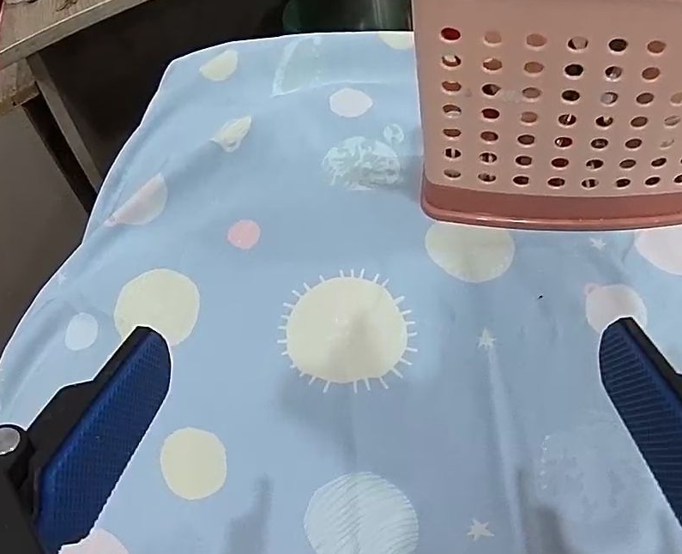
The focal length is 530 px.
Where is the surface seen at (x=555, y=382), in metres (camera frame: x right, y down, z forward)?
(0.100, 0.053, 0.235)

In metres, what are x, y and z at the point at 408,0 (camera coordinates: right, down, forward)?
(0.107, -0.444, 0.765)

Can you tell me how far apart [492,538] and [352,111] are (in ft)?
0.930

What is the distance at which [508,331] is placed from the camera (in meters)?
0.256

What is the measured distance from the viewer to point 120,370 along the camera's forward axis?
96 mm

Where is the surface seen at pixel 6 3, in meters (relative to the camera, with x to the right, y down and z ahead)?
(-0.433, -0.314, 0.501)

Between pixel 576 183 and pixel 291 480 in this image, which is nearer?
pixel 291 480

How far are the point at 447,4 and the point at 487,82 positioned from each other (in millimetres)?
44

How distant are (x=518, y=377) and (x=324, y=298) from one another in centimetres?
10.8

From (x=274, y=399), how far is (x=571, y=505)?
0.146 m

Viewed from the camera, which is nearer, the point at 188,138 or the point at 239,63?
the point at 188,138

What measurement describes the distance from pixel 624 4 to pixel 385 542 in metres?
0.247

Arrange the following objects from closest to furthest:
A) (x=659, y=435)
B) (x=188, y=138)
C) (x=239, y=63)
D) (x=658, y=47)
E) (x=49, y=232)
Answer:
(x=659, y=435)
(x=658, y=47)
(x=188, y=138)
(x=239, y=63)
(x=49, y=232)

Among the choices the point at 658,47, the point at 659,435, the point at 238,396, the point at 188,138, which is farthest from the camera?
the point at 188,138

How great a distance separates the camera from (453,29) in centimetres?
20.8

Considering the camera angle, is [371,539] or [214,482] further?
[214,482]

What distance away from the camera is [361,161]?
337 mm

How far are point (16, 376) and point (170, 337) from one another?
109 millimetres

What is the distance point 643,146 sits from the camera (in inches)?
9.12

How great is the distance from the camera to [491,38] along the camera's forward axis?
20.7 centimetres

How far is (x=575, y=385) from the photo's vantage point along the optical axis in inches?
9.13

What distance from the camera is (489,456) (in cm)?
22.2

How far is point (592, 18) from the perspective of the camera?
0.182 meters
